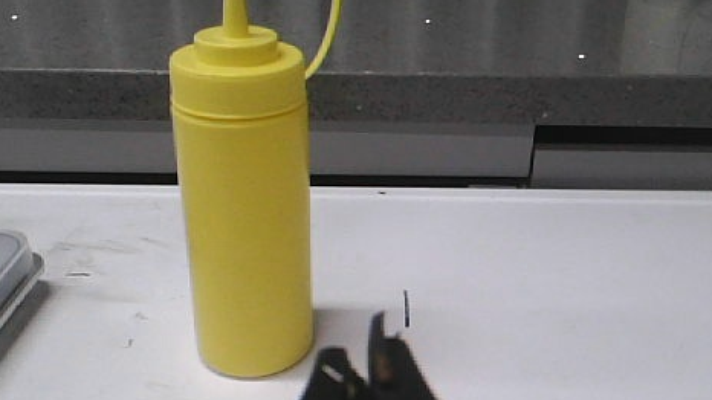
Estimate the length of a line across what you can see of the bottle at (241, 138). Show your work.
Real size ≈ 6.2 cm
Edge pixels: (173, 132), (308, 145)
Size in pixels = √((308 − 173)² + (145 − 132)²) = 136 px
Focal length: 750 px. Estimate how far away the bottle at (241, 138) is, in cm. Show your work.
Depth = focal length × real size / size in pixels = 750 × 6.2 / 136 = 34.2 cm
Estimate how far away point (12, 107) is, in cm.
57.0
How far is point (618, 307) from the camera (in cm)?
45.3
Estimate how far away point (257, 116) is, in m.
0.326
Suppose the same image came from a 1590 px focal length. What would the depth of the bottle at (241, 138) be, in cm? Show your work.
Depth = focal length × real size / size in pixels = 1590 × 6.2 / 136 = 72.5 cm
